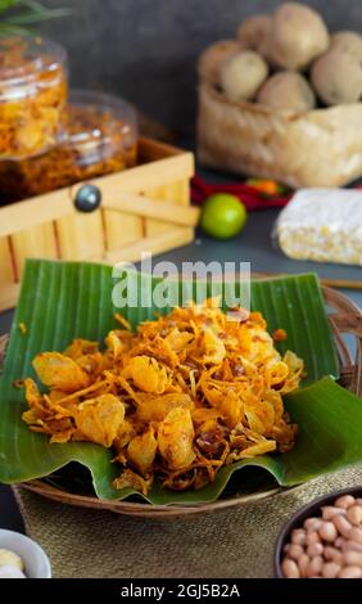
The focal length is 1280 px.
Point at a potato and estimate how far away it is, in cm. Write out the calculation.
Pixel: (286, 93)
Endpoints: (259, 90), (315, 97)
Size in pixels = sqrt((315 - 259)**2 + (97 - 90)**2) = 56 px
Physical size ~ 5.6 cm
Distance from the camera = focal length * physical size / size in pixels = 1280 * 5.6 / 56 = 128.0 cm
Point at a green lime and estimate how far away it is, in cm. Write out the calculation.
Pixel: (222, 216)
Endpoints: (202, 228), (243, 203)
Size in pixels = sqrt((243 - 202)**2 + (228 - 203)**2) = 48 px
Physical size ~ 4.6 cm
Distance from the camera = focal length * physical size / size in pixels = 1280 * 4.6 / 48 = 122.7 cm
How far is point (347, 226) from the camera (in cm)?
116.6
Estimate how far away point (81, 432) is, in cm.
88.3
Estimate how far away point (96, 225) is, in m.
1.166
